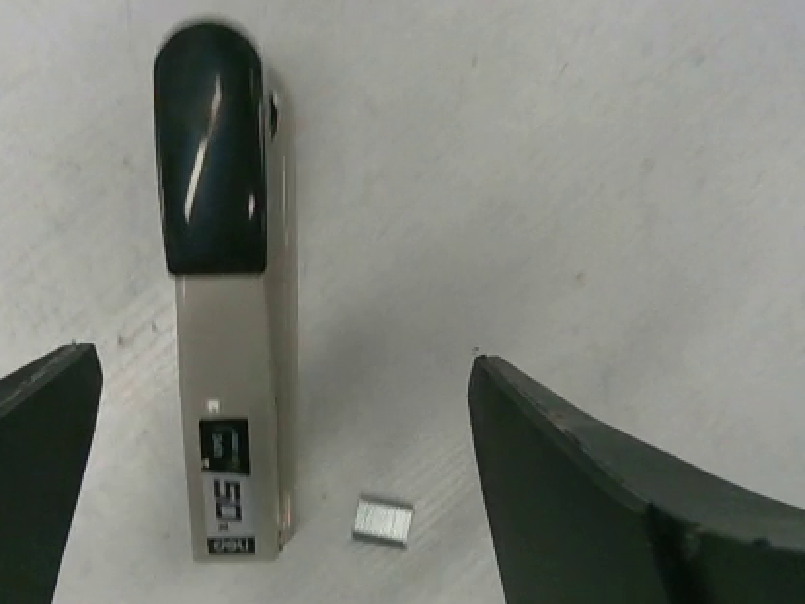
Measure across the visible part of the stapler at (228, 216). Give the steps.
Actual size ≈ 14.0 cm
Edge pixels: (219, 23), (244, 558)
Size in the image = √((244 - 219)² + (558 - 23)²) = 536 px
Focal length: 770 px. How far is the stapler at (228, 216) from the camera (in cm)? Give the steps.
Distance = focal length · actual size / size in the image = 770 · 14.0 / 536 = 20.1 cm
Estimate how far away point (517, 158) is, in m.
0.243
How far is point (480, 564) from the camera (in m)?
0.239
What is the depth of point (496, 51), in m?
0.245
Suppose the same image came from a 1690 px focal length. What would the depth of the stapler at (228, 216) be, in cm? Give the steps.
Distance = focal length · actual size / size in the image = 1690 · 14.0 / 536 = 44.1 cm
